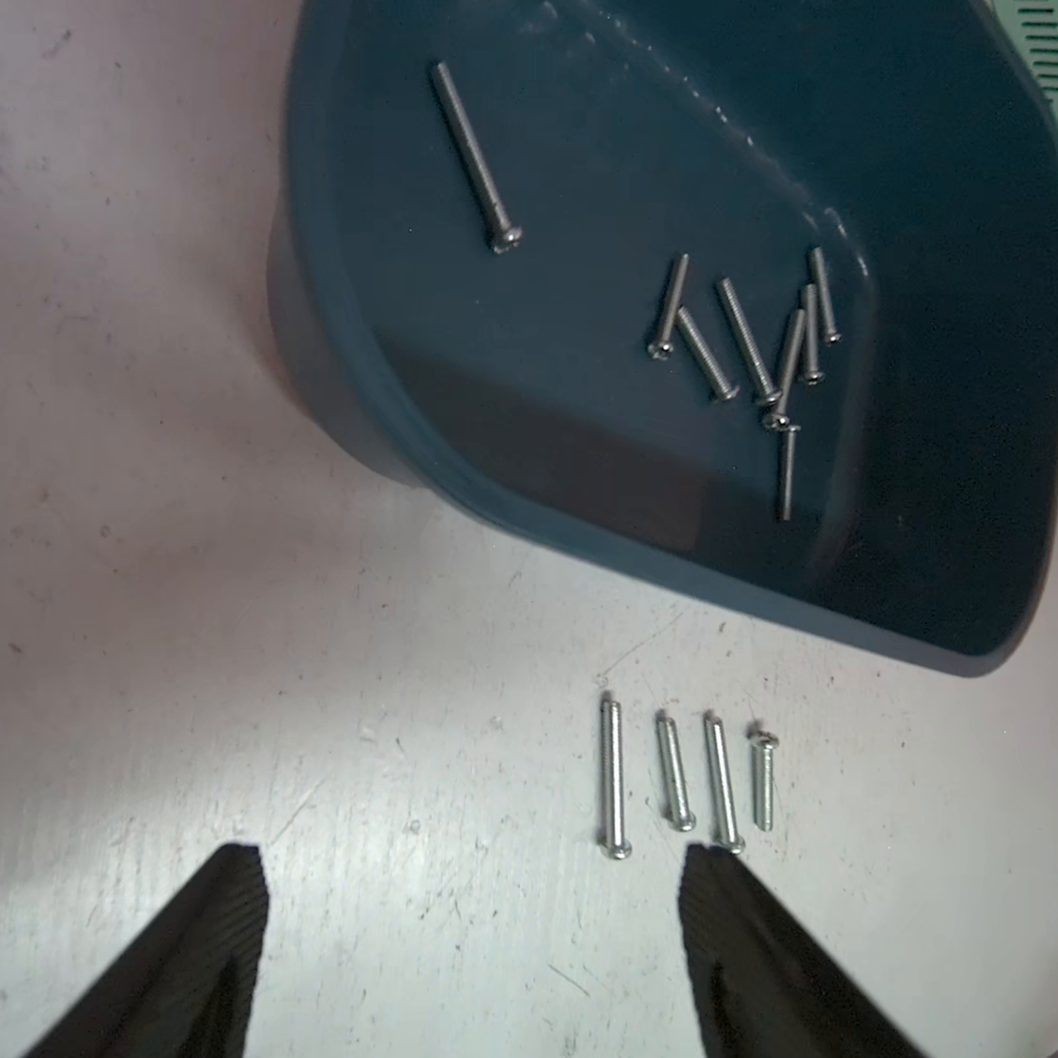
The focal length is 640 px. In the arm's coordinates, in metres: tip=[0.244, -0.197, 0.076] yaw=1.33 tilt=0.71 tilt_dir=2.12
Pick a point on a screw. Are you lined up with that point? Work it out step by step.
Screw: pixel (500, 230)
Spot straight below the gripper: (324, 756)
Gap right in the image ≈ 0.043 m
Gap up in the image ≈ 0.122 m
Image right, in the arm's axes = (cos(yaw), sin(yaw)) = (cos(1.33), sin(1.33)) = (0.238, 0.971)
Image up, in the arm's axes = (-sin(yaw), cos(yaw)) = (-0.971, 0.238)
Move = gap right × image right + gap up × image up = 0.043 × (0.238, 0.971) + 0.122 × (-0.971, 0.238) = (-0.108, 0.071) m
Target = tip + move = (0.244, -0.197) + (-0.108, 0.071) = (0.136, -0.126) m
Distance to move = √((-0.108)² + 0.071²) = 0.129 m
Lined up (within 0.02 m)? 0.129 ≥ 0.02, so no
